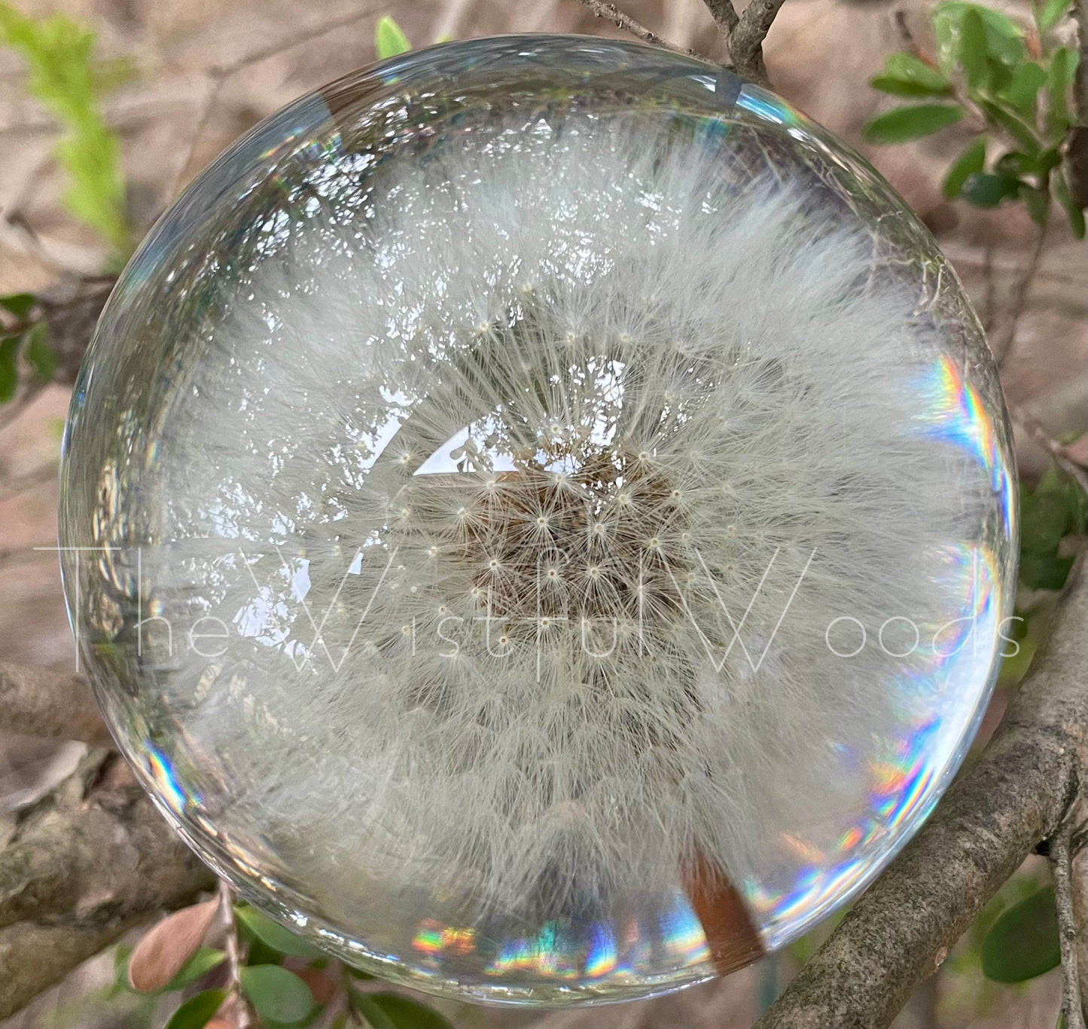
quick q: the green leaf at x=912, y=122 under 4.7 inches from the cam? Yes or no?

No.

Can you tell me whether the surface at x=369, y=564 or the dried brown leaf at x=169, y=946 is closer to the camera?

The surface at x=369, y=564.

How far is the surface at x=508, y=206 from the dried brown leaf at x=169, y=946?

3.2 inches.

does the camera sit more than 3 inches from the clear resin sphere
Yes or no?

Yes.

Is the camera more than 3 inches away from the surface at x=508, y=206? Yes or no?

Yes.

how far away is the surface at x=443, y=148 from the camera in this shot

4.8 inches.

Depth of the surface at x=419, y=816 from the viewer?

4.7 inches.

